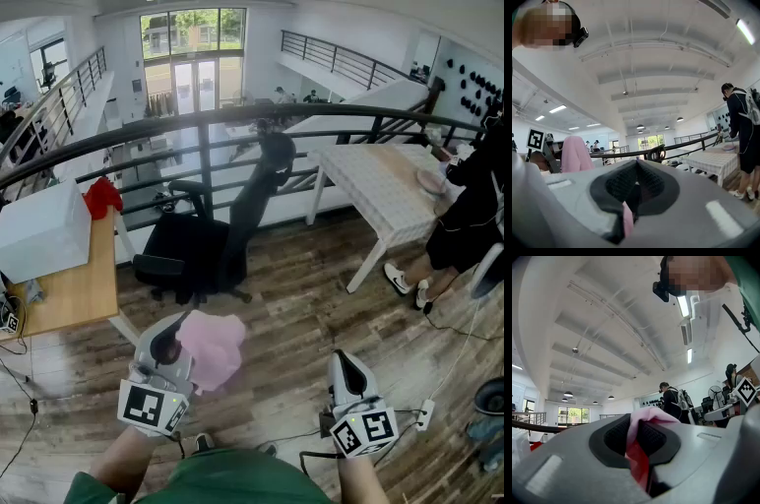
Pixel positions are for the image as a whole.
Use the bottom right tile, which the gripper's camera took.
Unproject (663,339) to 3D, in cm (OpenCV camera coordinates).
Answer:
(114.3, -167.7, 268.5)

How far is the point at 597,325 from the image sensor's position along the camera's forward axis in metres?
1.89

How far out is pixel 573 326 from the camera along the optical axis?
1.59 m

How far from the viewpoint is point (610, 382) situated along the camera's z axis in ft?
19.84

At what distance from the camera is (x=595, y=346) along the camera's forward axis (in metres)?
2.75

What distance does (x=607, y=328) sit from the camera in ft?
6.84

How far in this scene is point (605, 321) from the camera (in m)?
1.84

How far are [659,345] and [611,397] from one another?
201.54 inches

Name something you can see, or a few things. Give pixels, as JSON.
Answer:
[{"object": "cloth", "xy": [647, 418]}]

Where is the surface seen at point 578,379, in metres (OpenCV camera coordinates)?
(-4.292, -0.037, 4.625)

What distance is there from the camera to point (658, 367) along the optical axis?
5.18 metres

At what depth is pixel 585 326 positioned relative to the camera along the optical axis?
179.5cm

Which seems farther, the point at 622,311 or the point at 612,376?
the point at 612,376

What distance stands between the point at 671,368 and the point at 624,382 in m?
4.39

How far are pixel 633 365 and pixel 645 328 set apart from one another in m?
2.46

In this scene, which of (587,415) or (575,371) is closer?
(575,371)

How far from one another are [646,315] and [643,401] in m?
6.79

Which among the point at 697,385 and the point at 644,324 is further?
the point at 697,385
